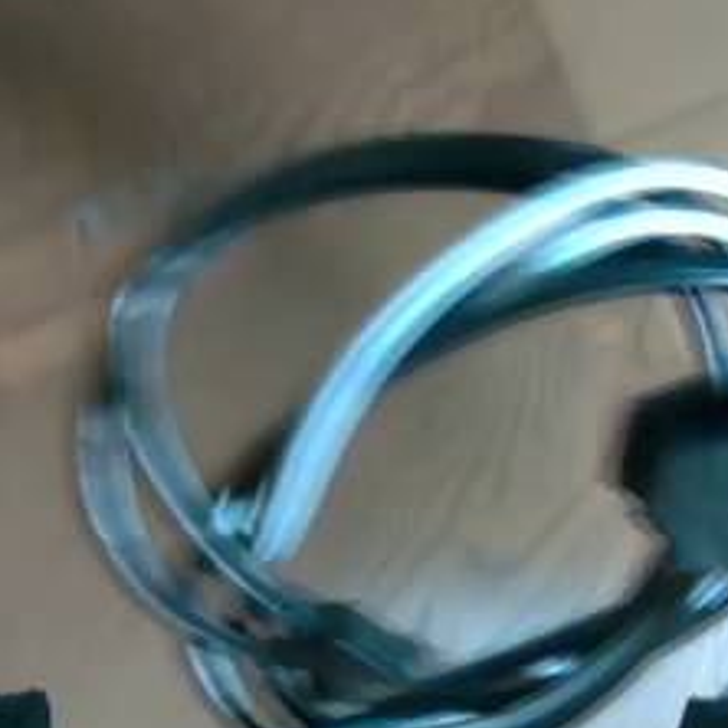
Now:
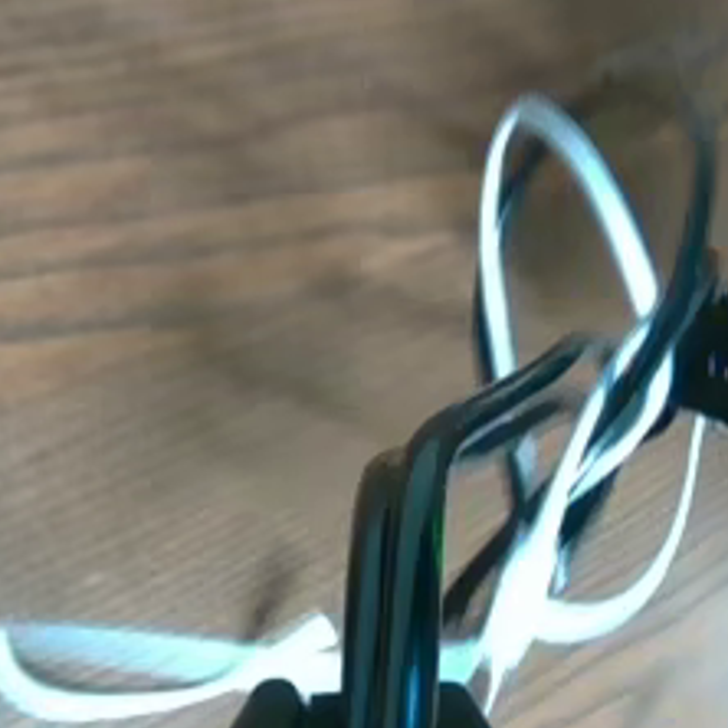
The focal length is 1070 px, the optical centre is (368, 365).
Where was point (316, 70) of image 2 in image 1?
out of view
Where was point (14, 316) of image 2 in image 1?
out of view
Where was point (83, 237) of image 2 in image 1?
out of view
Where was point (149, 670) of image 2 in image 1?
out of view
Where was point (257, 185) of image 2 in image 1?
out of view
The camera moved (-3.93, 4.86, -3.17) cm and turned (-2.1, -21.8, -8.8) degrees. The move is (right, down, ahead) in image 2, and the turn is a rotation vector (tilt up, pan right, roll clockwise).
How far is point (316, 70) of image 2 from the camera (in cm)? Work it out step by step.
Same point in image 1: out of view, so can't triangulate
Depth ≈ 35.2 cm
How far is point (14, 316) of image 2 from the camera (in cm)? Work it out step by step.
Same point in image 1: out of view, so can't triangulate
Depth ≈ 28.6 cm
